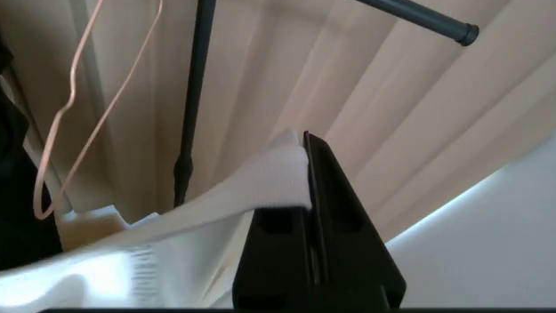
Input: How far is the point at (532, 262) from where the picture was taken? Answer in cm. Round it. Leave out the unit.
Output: 80
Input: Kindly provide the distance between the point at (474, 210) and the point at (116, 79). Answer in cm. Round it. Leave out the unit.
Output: 119
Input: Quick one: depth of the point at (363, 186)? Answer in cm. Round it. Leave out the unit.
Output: 105
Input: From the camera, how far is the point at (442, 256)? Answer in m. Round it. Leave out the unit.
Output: 1.08
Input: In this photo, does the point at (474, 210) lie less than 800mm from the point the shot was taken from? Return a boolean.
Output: False
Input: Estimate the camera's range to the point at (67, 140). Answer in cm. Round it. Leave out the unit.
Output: 89
